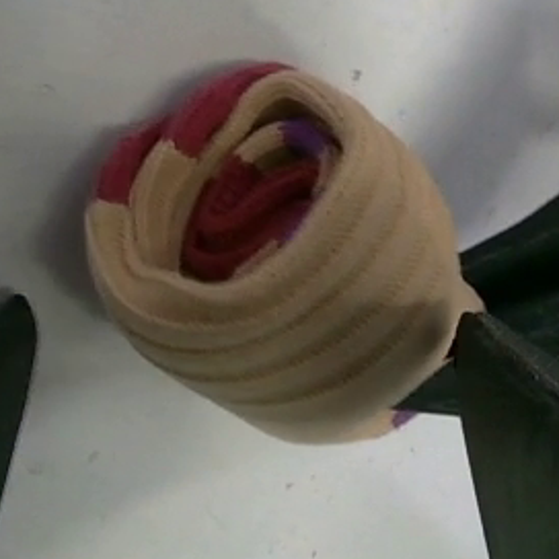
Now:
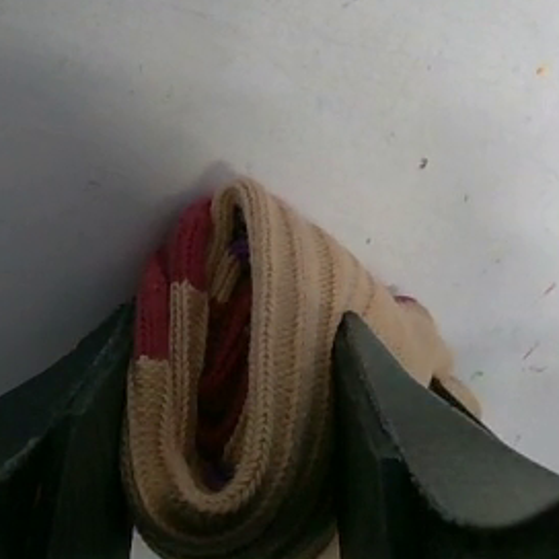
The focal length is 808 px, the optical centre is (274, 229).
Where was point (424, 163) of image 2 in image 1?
[357, 75]
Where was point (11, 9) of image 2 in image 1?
out of view
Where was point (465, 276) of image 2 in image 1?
hidden
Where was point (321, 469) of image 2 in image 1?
moved
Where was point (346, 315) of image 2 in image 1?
on the gripper
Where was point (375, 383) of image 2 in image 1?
on the gripper
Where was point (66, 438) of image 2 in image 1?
on the gripper
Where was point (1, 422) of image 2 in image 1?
on the gripper
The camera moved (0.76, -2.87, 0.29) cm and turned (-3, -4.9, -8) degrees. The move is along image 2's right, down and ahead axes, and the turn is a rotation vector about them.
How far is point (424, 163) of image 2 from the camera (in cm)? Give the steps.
Same point in image 1: (357, 75)
Lens distortion: small
Without the rotation = (357, 75) rotated by (3, 4.9, 8) degrees = (453, 47)
Disparity in y = 47 - 163 = -116 px
Pixels from centre = 47 - 229 = -182 px
Depth = (focal length · move down - pixels from centre · move ahead) / disparity = (808 · (-2.87) - (-182) · 0.29) / (-116) = (-2318.96 - (-52.78)) / (-116) = -2266.18 / (-116) = 19.5 cm
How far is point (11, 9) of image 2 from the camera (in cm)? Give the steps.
Same point in image 1: out of view, so can't triangulate
Depth by eye ≈ 11.6 cm
